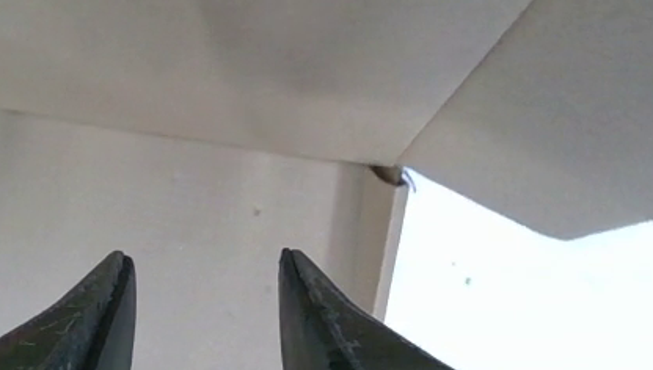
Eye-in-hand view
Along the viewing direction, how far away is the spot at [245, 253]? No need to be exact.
12 inches
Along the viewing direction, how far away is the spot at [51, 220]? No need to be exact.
12 inches
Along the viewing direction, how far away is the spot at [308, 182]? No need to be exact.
12 inches
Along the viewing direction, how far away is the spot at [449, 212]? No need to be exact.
12 inches
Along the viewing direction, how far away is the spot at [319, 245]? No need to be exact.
12 inches
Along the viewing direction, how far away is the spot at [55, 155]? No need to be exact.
12 inches
